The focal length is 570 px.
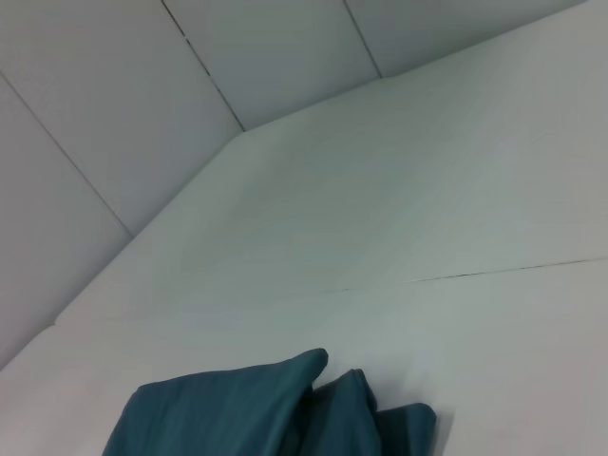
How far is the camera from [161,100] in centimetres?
116.1

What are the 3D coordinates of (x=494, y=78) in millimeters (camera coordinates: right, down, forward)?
(247, -203, 774)

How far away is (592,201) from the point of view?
457mm

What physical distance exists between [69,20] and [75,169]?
0.264m

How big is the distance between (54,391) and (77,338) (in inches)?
4.51

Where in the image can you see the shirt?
(266, 413)

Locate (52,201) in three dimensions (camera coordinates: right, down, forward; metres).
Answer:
(-0.430, -0.048, 0.974)

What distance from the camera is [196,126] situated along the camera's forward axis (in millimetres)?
1222

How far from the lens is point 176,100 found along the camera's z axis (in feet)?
3.899

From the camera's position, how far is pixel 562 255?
1.393 ft

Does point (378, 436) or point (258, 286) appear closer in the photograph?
point (378, 436)

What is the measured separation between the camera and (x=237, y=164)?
3.607ft

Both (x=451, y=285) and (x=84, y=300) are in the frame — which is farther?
(x=84, y=300)

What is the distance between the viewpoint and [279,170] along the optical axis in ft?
3.073

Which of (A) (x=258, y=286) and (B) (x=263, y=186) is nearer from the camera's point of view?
(A) (x=258, y=286)

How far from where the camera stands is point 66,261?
0.981 metres

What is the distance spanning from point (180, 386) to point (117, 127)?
677mm

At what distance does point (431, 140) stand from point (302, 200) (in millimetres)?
187
